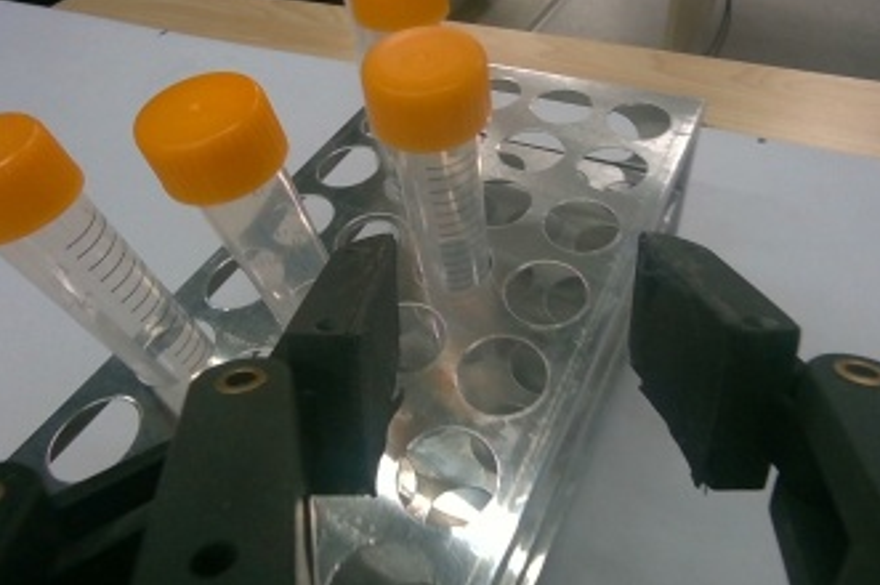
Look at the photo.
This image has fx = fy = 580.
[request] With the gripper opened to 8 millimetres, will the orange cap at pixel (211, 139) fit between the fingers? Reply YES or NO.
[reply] NO.
